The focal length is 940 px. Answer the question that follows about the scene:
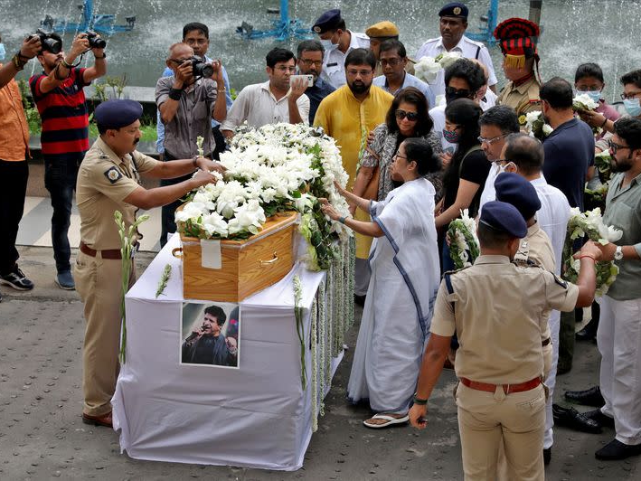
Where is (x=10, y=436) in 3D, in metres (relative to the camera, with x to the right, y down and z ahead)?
(-1.68, 1.06, 5.07)

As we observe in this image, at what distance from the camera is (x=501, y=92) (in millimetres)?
7187

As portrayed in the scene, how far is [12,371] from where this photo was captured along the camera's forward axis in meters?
5.86

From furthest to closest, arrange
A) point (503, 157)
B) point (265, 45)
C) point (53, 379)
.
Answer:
point (265, 45)
point (53, 379)
point (503, 157)

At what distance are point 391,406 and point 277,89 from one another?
2.99m

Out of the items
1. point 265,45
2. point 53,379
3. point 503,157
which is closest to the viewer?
point 503,157

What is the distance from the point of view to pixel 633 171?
4888 millimetres

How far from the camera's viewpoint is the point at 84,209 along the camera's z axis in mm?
5017

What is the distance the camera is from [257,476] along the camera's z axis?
15.5 feet

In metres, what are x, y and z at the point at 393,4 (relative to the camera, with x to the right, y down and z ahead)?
(1.28, -4.13, 16.45)

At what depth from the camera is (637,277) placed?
4849mm

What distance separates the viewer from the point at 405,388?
17.5ft

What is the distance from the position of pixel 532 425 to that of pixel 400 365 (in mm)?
1576

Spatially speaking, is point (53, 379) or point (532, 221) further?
point (53, 379)

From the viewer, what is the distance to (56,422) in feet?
17.2

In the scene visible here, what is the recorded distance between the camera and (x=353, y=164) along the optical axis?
6.91m

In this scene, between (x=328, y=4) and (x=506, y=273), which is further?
(x=328, y=4)

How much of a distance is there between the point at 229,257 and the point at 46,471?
1.46m

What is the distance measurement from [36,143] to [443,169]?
4751 mm

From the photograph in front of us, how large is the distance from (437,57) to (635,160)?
2953 millimetres

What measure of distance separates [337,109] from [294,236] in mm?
1926

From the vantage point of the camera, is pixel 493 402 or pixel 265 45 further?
pixel 265 45

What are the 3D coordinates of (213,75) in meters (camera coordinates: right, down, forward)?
(-0.82, -1.26, 7.20)
